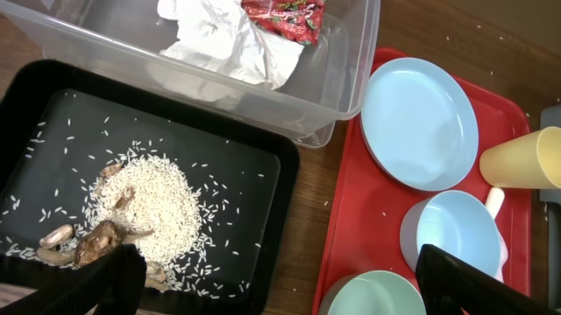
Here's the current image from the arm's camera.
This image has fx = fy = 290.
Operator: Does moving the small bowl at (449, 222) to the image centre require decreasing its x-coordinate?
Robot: Yes.
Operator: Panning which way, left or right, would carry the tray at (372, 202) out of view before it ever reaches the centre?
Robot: Left.
